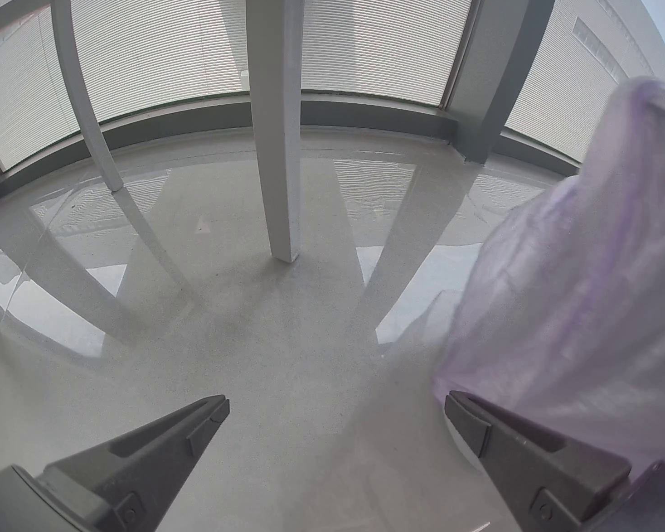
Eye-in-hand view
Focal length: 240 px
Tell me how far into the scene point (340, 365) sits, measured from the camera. 19.4 cm
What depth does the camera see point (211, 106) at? 39.9 cm
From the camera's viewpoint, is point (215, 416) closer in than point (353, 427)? Yep
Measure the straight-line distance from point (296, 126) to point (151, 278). 22.4 cm
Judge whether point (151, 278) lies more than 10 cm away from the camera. Yep
